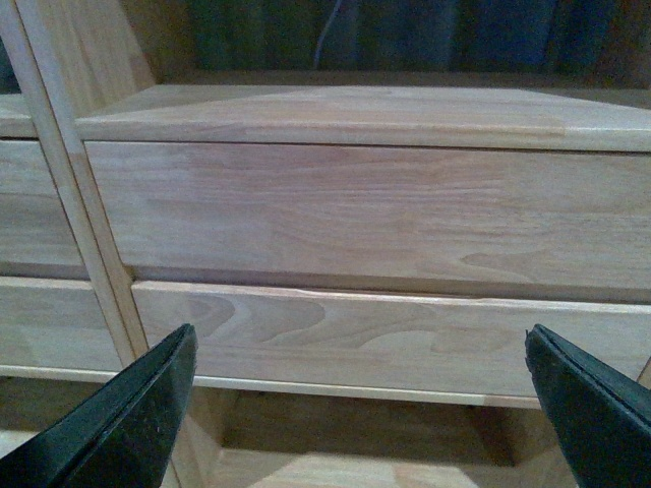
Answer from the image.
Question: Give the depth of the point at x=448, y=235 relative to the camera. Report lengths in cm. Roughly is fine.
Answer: 37 centimetres.

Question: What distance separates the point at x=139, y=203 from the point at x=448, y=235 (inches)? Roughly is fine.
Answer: 11 inches.

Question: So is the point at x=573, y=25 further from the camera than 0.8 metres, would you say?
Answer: No.

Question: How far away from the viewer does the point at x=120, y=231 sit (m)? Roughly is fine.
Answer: 0.40 metres.

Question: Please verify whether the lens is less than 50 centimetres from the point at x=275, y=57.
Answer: No.

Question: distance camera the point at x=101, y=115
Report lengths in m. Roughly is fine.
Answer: 0.35 metres.

